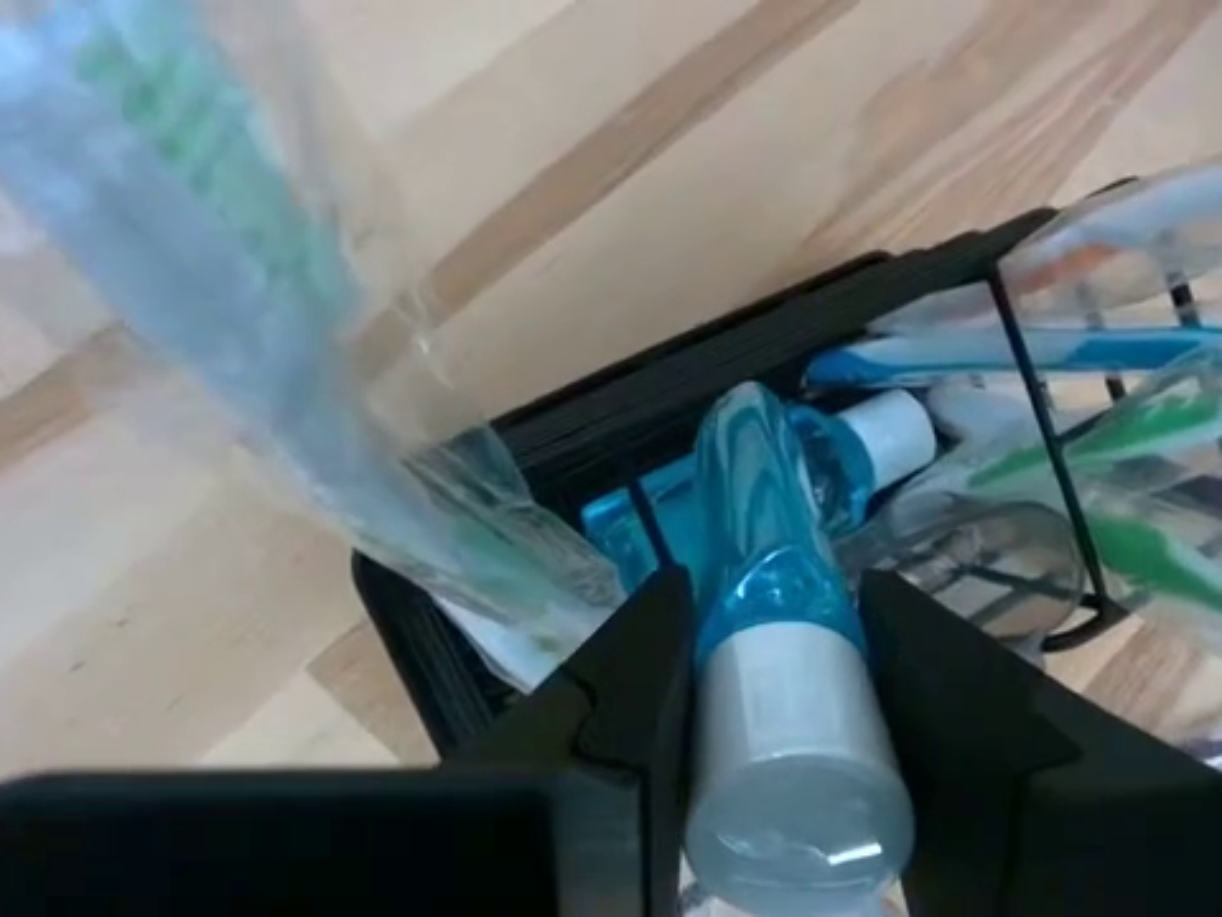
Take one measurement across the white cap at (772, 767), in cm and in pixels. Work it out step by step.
True size ≈ 1.8 cm
Endpoints: (696, 767), (894, 767)
Size in pixels = 894 - 696 = 198 px
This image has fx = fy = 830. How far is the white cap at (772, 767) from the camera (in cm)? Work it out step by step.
Distance = focal length · true size / size in pixels = 830 · 1.8 / 198 = 7.5 cm
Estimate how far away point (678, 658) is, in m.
0.078
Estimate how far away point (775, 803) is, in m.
0.075
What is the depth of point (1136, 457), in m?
0.140
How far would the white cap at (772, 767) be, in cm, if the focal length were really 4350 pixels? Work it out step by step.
Distance = focal length · true size / size in pixels = 4350 · 1.8 / 198 = 39.5 cm
